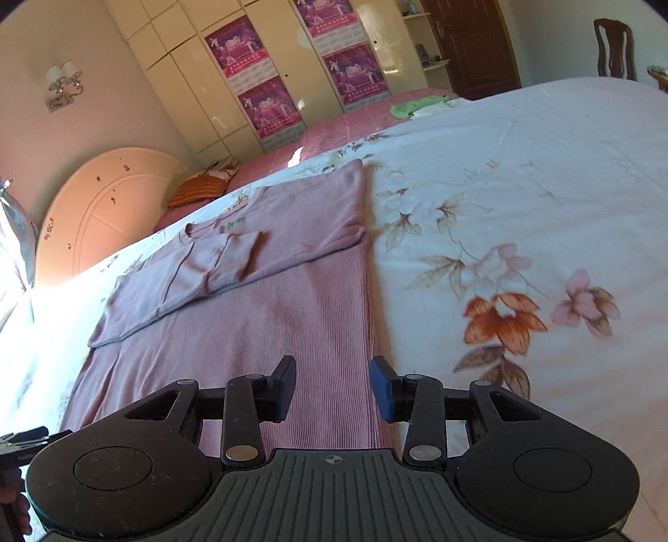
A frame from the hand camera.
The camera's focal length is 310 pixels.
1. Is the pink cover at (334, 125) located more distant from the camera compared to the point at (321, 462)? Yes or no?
Yes
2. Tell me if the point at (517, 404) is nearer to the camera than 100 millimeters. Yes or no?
Yes
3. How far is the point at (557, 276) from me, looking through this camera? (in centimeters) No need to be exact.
19 centimeters
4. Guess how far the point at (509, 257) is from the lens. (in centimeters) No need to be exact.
22 centimeters
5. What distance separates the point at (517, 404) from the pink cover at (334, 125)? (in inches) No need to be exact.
74 inches
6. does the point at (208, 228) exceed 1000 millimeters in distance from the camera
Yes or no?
No
